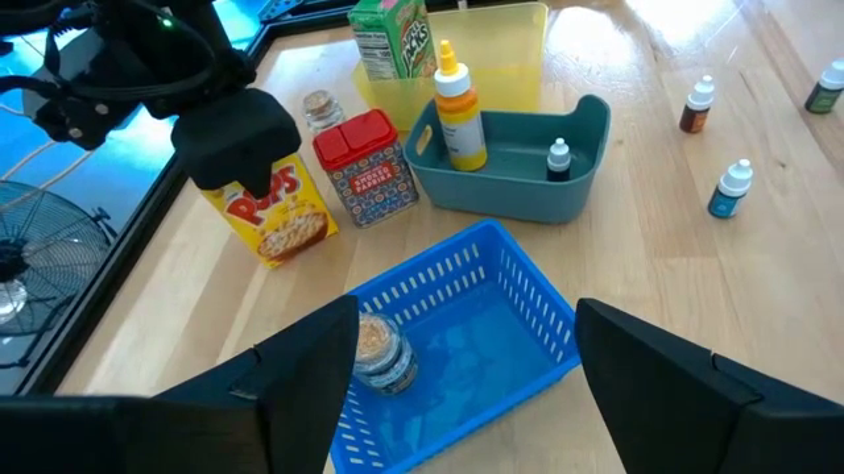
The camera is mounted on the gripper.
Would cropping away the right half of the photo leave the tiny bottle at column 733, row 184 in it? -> no
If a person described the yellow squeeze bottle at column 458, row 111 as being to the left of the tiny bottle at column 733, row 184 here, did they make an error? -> no
